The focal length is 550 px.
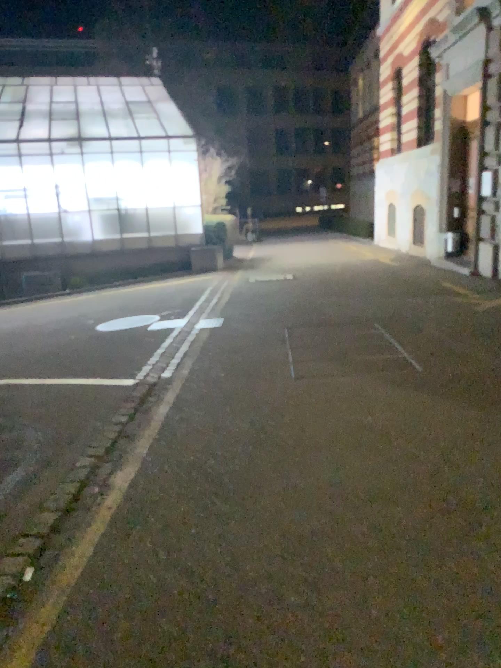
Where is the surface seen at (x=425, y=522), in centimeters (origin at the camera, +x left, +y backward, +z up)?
(-83, -259, -92)

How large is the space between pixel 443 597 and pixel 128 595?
1250 millimetres

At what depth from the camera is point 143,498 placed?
3.04 meters

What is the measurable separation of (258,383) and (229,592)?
9.00 feet

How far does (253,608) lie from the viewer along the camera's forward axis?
212 centimetres

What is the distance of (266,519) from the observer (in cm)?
272

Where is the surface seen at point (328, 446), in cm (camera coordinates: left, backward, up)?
(-51, -351, -76)

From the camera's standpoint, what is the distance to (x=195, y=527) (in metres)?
2.70

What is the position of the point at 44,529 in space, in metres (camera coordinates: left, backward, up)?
(1.04, -2.79, -1.03)

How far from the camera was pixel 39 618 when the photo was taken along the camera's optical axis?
2.14 metres

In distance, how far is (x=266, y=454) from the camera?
3.48 m

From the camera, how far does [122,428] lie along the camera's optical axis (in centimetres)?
412

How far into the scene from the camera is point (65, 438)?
12.9 feet

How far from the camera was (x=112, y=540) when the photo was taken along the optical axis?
2.66m

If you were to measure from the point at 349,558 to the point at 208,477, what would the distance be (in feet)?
3.59

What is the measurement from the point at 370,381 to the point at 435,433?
1.16 meters

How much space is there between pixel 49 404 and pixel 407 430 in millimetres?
2901
